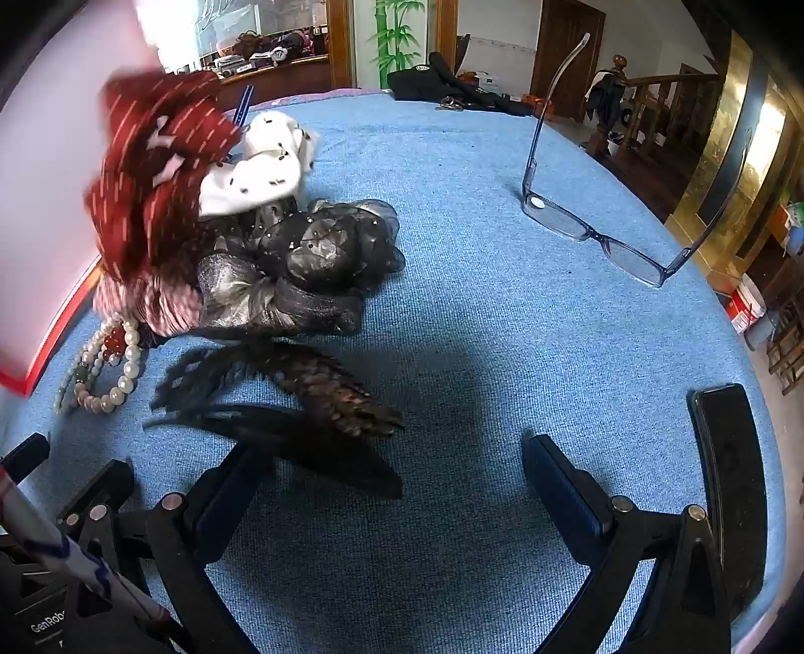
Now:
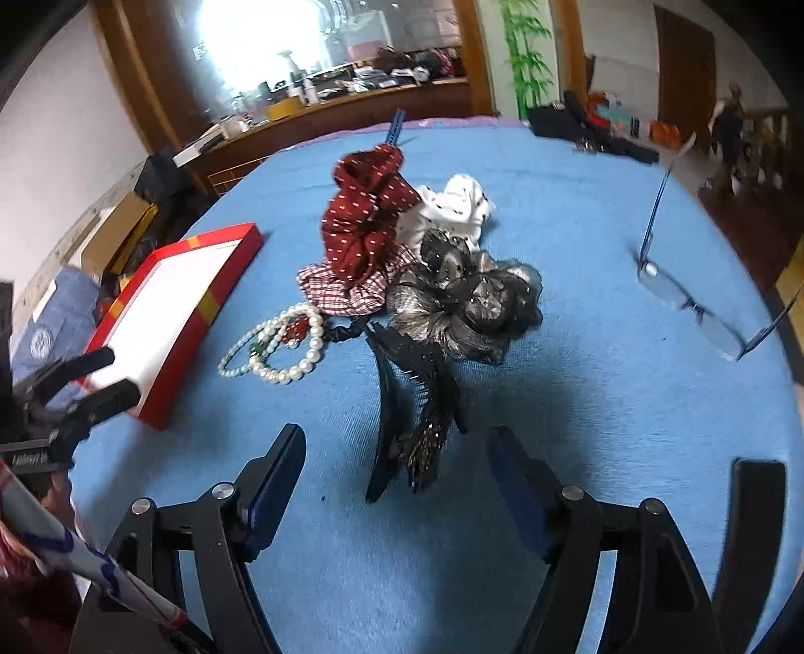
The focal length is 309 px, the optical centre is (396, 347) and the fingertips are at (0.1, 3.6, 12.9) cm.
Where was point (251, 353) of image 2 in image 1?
[76, 381]
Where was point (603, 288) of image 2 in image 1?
[482, 226]
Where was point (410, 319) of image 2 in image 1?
[228, 298]
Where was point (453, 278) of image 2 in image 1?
[269, 226]
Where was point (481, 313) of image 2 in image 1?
[309, 263]
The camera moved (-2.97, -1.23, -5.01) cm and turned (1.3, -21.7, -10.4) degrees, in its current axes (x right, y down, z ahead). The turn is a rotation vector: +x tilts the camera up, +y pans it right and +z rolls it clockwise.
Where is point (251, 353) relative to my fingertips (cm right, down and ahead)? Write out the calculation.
In image 1: (76, 381)
Lens distortion: too large to triangulate
Depth ≈ 23.0 cm
Right of the camera ≈ -11.7 cm
Down from the camera ≈ 0.5 cm
From the fingertips = (right, down, depth) − fingertips = (-11.7, 0.5, 23.0) − (0.1, 3.6, 12.9) = (-11.8, -3.1, 10.1) cm
Is that point where the fingertips would close? no
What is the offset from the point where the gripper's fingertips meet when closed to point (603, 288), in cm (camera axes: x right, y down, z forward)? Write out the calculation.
In image 1: (482, 226)
Lens distortion: too large to triangulate
Depth ≈ 20.5 cm
Right of the camera ≈ 16.6 cm
Down from the camera ≈ -4.7 cm
From the fingertips = (right, down, depth) − fingertips = (16.6, -4.7, 20.5) − (0.1, 3.6, 12.9) = (16.5, -8.3, 7.6) cm
Is that point where the fingertips would close? no
